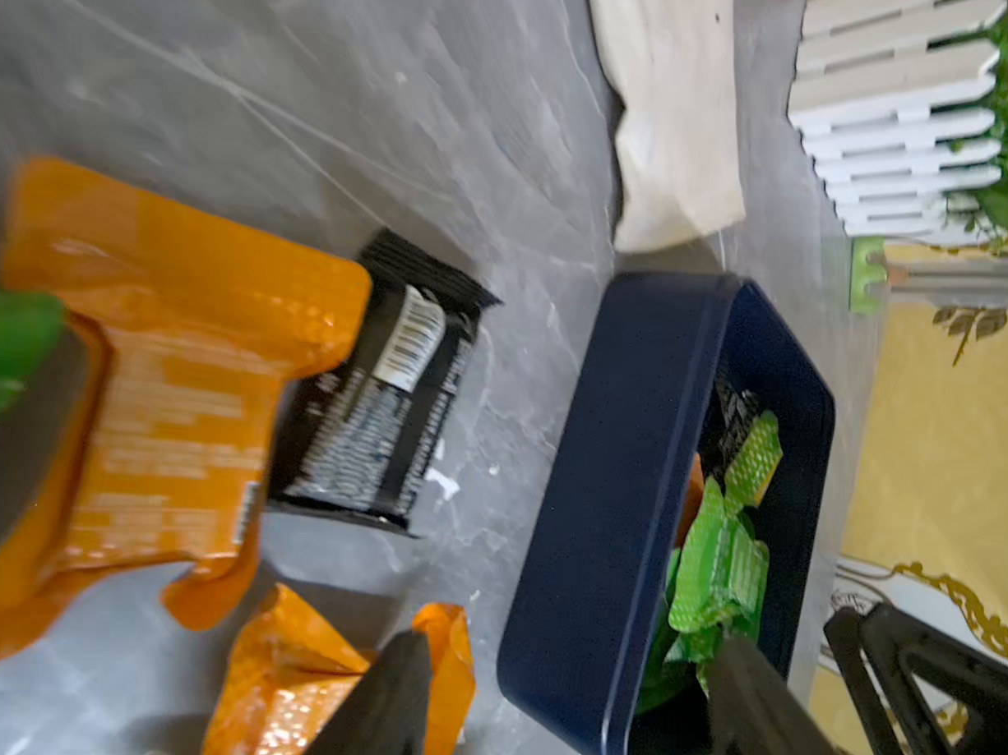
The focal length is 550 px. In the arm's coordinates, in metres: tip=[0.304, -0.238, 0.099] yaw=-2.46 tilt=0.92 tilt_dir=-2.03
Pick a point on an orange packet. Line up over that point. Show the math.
Orange packet: pixel (214, 311)
Where the gripper would land: (326, 527)
Offset right in the picture ≈ -0.022 m
Offset up in the picture ≈ 0.055 m
Picture right, in the arm's axes = (cos(yaw), sin(yaw)) = (cos(-2.46), sin(-2.46)) = (-0.777, -0.630)
Picture up, in the arm's axes = (-sin(yaw), cos(yaw)) = (0.630, -0.777)
Move = offset right * picture right + offset up * picture up = -0.022 * (-0.777, -0.630) + 0.055 * (0.630, -0.777) = (0.052, -0.029) m
New position = tip + move = (0.304, -0.238) + (0.052, -0.029) = (0.356, -0.267) m
Distance to move = sqrt(0.052^2 + (-0.029)^2) = 0.060 m
Lined up already (within 0.02 m)? 0.060 >= 0.02, so no
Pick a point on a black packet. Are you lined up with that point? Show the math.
Black packet: pixel (367, 414)
Where the gripper would land: (326, 527)
Offset right in the picture ≈ 0.011 m
Offset up in the picture ≈ 0.028 m
Picture right, in the arm's axes = (cos(yaw), sin(yaw)) = (cos(-2.46), sin(-2.46)) = (-0.777, -0.630)
Picture up, in the arm's axes = (-sin(yaw), cos(yaw)) = (0.630, -0.777)
Move = offset right * picture right + offset up * picture up = 0.011 * (-0.777, -0.630) + 0.028 * (0.630, -0.777) = (0.009, -0.029) m
New position = tip + move = (0.304, -0.238) + (0.009, -0.029) = (0.313, -0.267) m
Distance to move = sqrt(0.009^2 + (-0.029)^2) = 0.030 m
Lined up (within 0.02 m)? 0.030 >= 0.02, so no
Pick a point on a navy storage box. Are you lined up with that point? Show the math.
Navy storage box: pixel (668, 321)
Where the gripper would land: (326, 527)
Offset right in the picture ≈ 0.129 m
Offset up in the picture ≈ 0.045 m
Picture right, in the arm's axes = (cos(yaw), sin(yaw)) = (cos(-2.46), sin(-2.46)) = (-0.777, -0.630)
Picture up, in the arm's axes = (-sin(yaw), cos(yaw)) = (0.630, -0.777)
Move = offset right * picture right + offset up * picture up = 0.129 * (-0.777, -0.630) + 0.045 * (0.630, -0.777) = (-0.072, -0.116) m
New position = tip + move = (0.304, -0.238) + (-0.072, -0.116) = (0.232, -0.354) m
Distance to move = sqrt((-0.072)^2 + (-0.116)^2) = 0.137 m
Lined up (within 0.02 m)? 0.137 >= 0.02, so no
